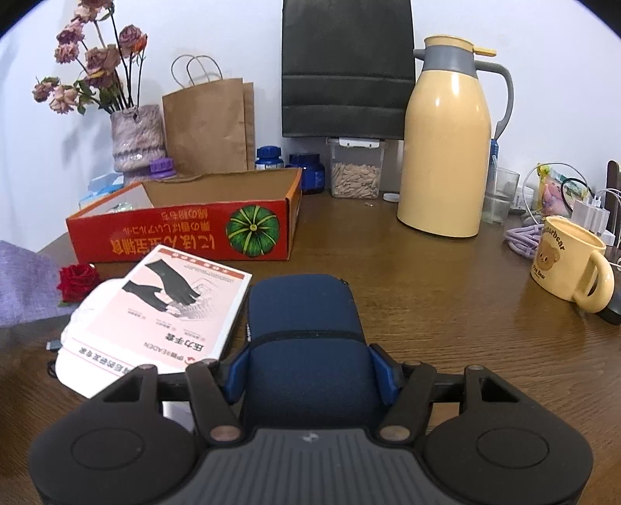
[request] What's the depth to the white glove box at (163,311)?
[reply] Somewhere near 17.7 cm.
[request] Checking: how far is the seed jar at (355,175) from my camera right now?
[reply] I'd say 53.0 cm.
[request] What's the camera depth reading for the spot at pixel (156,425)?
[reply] 5.3 cm from the camera.
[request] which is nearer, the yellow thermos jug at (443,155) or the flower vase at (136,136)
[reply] It looks like the yellow thermos jug is nearer.
